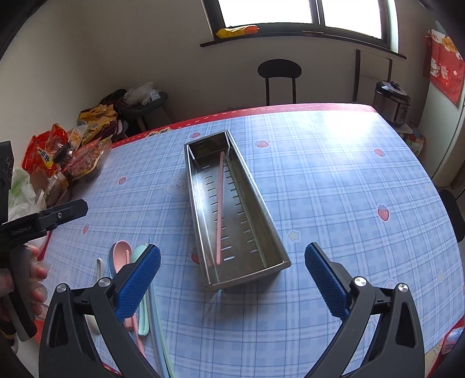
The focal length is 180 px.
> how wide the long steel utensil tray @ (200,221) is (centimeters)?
I'd estimate 9.7 centimeters.
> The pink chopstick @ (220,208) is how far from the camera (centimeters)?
Roughly 28.8 centimeters.
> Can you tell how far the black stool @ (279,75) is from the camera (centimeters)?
Roughly 82.4 centimeters from the viewpoint.
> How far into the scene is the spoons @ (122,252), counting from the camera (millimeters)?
It's 246 millimeters away.
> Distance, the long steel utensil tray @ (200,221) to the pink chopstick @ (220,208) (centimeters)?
Around 4.7 centimeters.
